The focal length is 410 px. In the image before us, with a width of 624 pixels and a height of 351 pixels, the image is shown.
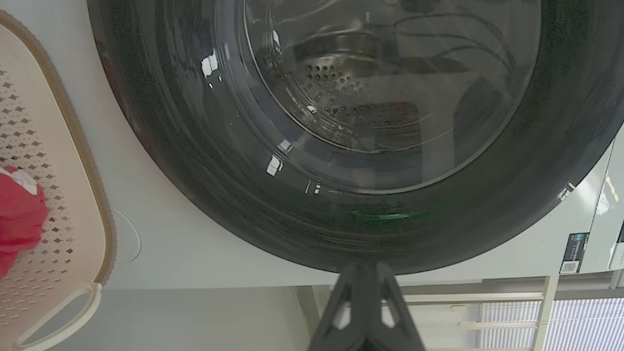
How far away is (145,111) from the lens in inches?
16.74

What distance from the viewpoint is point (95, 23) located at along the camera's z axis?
1.306 ft

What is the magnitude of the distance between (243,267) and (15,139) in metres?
0.28

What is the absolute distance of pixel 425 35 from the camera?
16.41 inches

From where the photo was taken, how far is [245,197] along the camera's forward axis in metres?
0.45

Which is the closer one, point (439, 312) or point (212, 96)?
point (212, 96)

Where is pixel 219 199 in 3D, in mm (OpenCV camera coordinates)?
(-99, 27, 458)

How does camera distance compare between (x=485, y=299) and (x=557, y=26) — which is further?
(x=485, y=299)

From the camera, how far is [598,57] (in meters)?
0.33

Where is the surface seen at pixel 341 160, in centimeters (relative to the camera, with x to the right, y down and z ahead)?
(3.5, -1.6, 48.2)

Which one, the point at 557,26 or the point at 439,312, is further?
the point at 439,312

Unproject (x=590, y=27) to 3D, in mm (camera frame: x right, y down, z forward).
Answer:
(233, -126, 322)

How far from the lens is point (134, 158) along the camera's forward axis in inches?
19.30

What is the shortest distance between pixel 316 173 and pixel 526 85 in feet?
0.78

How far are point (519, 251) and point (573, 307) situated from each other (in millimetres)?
1451

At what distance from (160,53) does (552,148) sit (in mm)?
378

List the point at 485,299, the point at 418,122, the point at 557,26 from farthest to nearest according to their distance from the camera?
the point at 485,299 → the point at 418,122 → the point at 557,26

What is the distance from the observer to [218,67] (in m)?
0.43

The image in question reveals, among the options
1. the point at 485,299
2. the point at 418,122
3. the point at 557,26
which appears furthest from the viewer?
the point at 485,299

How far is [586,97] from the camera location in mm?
344

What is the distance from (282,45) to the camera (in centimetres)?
45.2

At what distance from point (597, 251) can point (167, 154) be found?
51.3 centimetres
